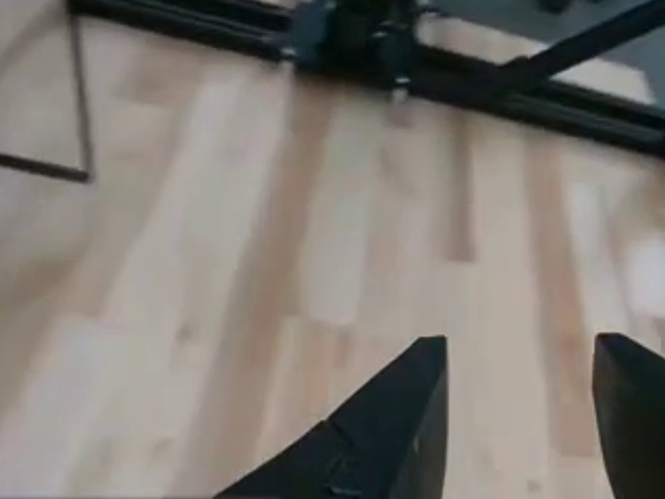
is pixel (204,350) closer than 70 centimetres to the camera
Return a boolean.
True
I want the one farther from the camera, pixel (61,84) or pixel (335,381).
Pixel (61,84)
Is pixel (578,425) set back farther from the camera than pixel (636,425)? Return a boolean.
True
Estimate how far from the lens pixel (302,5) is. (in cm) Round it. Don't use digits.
Sixty-five centimetres
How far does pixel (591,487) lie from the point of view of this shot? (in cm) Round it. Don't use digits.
Forty-one centimetres
